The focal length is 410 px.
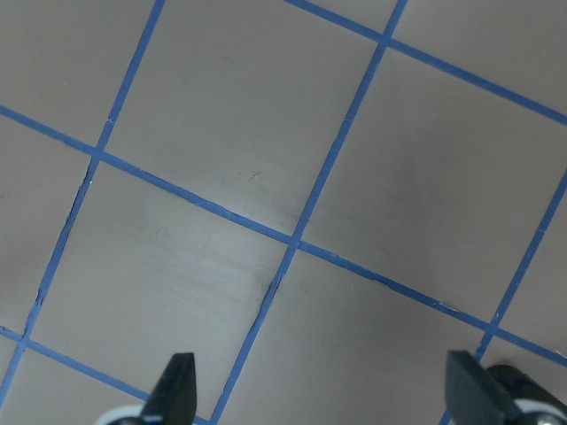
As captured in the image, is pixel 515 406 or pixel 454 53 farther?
pixel 454 53

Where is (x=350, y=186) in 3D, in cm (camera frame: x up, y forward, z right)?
(2.8, 45.2, 7.0)

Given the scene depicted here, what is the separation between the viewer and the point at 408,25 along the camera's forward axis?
1.436 feet

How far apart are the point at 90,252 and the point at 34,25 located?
10.27 inches

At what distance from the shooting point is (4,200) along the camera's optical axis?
468 mm

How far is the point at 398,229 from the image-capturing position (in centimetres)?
45.4

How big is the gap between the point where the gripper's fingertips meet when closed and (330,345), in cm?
32.1

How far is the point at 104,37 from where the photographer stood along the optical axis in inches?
17.74

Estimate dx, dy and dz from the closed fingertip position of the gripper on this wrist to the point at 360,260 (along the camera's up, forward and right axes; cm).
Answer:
(0.4, 29.7, 6.9)

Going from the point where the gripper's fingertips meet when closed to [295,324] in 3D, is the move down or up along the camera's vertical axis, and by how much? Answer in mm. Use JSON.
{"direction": "down", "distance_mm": 70}

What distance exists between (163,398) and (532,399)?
0.433 metres

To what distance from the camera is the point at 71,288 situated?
0.472 metres

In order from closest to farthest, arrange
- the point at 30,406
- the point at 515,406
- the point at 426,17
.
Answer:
the point at 515,406
the point at 426,17
the point at 30,406

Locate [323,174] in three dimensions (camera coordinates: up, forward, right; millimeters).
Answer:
(41, 452, 40)

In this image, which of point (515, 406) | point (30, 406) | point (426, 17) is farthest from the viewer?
point (30, 406)

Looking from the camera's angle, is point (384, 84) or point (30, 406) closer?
point (384, 84)

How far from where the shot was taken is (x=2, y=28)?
454mm

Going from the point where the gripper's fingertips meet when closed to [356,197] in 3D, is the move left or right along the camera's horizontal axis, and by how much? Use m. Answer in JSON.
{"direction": "right", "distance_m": 0.065}

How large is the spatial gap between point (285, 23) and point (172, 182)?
214 millimetres

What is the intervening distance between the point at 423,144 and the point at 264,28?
8.39 inches

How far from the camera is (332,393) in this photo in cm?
46.9

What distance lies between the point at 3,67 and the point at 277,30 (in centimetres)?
31.0

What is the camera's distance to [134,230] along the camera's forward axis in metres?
0.465

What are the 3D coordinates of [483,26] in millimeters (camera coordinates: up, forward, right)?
(198, 435, 209)

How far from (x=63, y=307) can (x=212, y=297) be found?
0.175 metres

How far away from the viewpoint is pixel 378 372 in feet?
1.528

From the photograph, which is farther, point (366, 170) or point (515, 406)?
point (366, 170)
